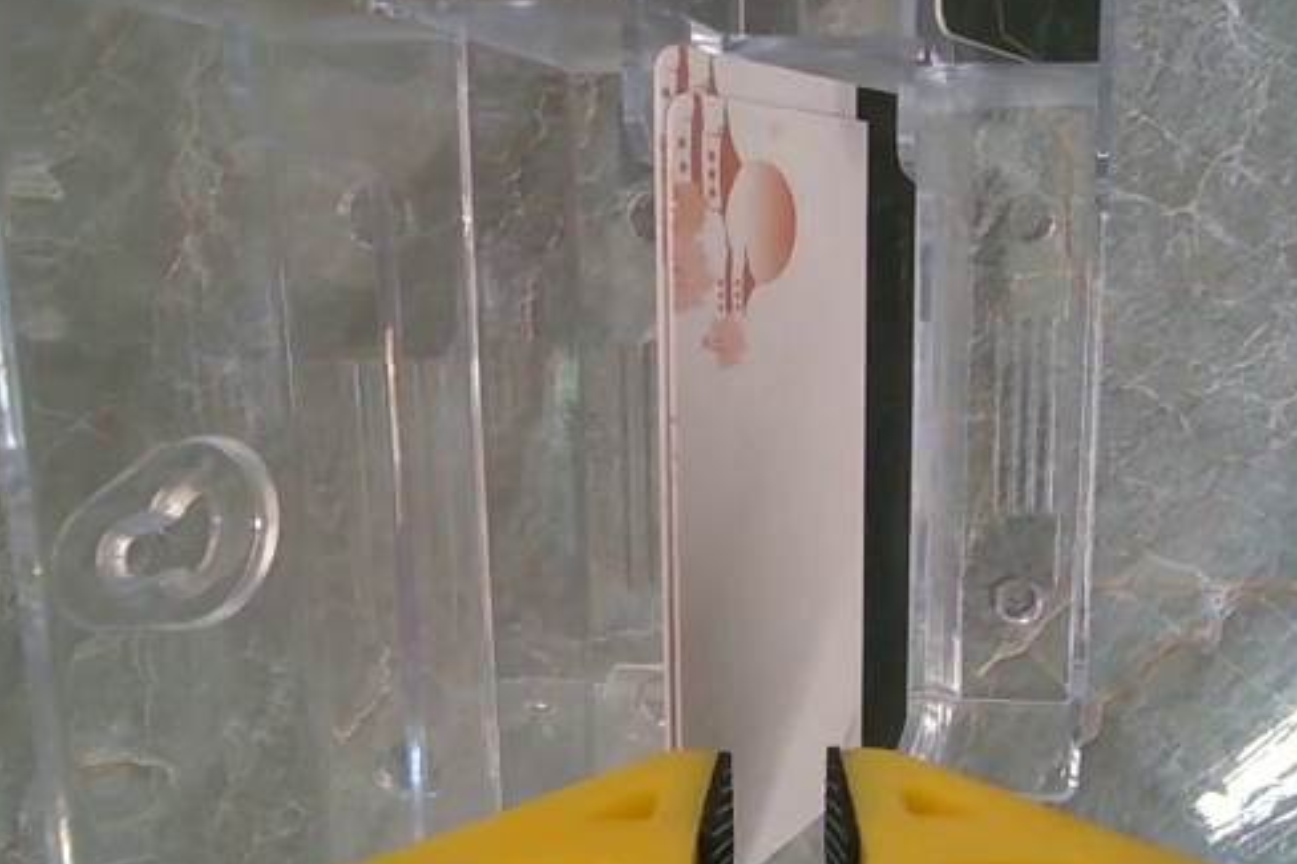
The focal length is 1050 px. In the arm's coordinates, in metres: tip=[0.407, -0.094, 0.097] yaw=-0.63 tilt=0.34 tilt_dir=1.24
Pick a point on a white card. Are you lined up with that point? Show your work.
White card: at (764, 487)
Going straight down, the gripper lands at: (803, 680)
Error right in the image: about -0.004 m
Error up in the image: about 0.023 m
Image right, in the arm's axes = (cos(yaw), sin(yaw)) = (cos(-0.63), sin(-0.63)) = (0.808, -0.589)
Image up, in the arm's axes = (-sin(yaw), cos(yaw)) = (0.589, 0.808)
Move = error right * image right + error up * image up = -0.004 * (0.808, -0.589) + 0.023 * (0.589, 0.808) = (0.010, 0.021) m
Target = tip + move = (0.407, -0.094) + (0.010, 0.021) = (0.417, -0.073) m
Length of the move = sqrt(0.010^2 + 0.021^2) = 0.023 m
Lined up (within 0.02 m)? 0.023 >= 0.02, so no
